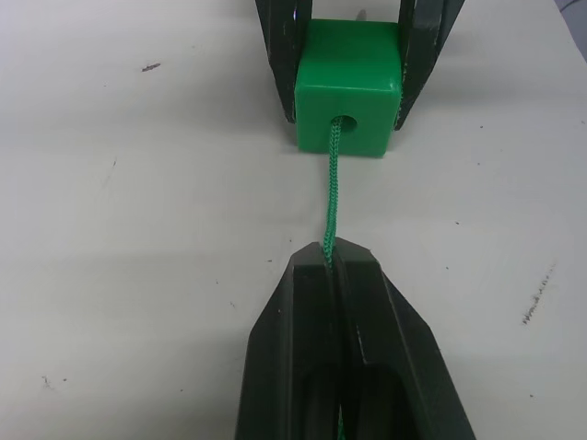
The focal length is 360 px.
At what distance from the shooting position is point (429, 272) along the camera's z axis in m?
0.096

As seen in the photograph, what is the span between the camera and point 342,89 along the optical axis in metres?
0.093

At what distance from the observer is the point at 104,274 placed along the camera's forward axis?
10.1cm

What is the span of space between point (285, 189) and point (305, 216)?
1.1 cm

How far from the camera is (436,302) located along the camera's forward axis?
0.093 m

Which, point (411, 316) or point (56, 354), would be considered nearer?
point (411, 316)

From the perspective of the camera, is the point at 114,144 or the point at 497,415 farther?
the point at 114,144

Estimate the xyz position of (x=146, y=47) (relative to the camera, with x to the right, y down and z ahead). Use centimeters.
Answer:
(-6.0, -7.0, 14.7)

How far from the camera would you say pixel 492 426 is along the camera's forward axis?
0.079 m

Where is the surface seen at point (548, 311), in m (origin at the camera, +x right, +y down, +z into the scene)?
(0.064, 0.023, 0.090)

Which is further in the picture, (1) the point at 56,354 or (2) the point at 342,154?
(2) the point at 342,154

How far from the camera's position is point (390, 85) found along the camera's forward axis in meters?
0.092

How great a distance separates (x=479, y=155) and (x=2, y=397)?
146 mm

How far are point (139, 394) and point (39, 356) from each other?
0.030m

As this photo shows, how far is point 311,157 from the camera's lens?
0.378 ft

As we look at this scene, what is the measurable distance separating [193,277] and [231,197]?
1.04 inches

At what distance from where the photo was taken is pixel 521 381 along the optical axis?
8.3 centimetres
